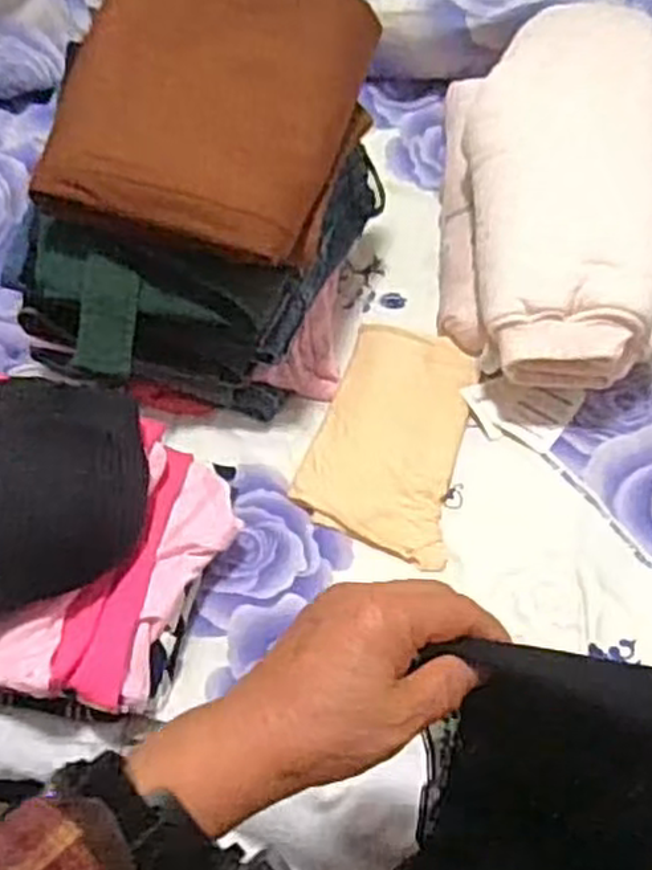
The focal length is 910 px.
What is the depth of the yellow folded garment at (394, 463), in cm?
68.5
